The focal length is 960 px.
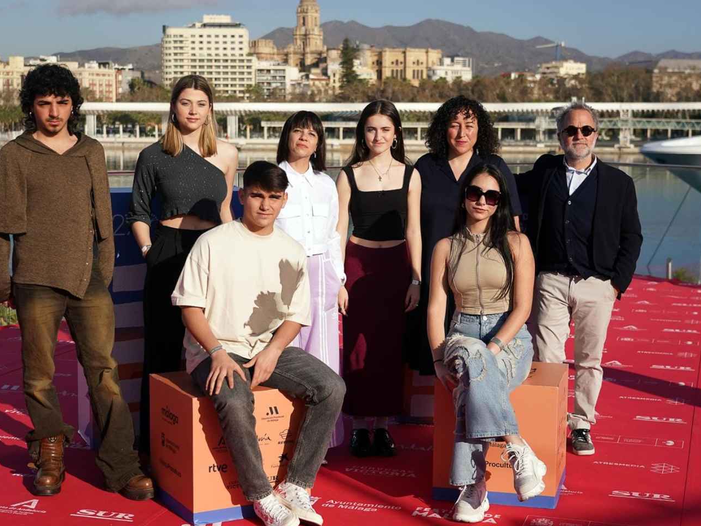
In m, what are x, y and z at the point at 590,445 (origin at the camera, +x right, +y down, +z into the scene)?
(0.93, 0.71, 3.71)

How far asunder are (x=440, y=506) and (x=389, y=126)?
55.0 inches

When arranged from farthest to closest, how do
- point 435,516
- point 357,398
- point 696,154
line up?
point 696,154 > point 357,398 > point 435,516

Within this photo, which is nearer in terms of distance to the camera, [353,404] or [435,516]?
[435,516]

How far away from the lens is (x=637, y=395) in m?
4.71

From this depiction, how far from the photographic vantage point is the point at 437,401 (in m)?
3.16

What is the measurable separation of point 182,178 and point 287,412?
35.7 inches

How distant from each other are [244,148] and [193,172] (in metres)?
62.1

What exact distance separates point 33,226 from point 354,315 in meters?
1.26

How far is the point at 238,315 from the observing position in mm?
3059

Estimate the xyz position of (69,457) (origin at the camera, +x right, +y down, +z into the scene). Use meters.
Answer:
(-1.06, 0.73, 3.63)

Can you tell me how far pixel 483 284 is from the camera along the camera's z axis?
10.4 ft

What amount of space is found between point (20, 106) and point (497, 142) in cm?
177

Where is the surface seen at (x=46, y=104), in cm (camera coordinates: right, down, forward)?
(-95, -50, 302)

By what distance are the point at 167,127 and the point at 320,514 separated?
1411mm

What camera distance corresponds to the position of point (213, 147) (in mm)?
3431

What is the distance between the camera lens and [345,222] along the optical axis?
12.0 feet

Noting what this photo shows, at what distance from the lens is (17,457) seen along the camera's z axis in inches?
143

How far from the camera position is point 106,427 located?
320 cm

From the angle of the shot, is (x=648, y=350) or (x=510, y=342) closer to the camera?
(x=510, y=342)

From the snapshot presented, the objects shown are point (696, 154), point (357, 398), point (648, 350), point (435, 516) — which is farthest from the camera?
point (696, 154)

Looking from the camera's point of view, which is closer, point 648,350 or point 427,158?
point 427,158

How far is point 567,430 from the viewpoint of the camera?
393cm
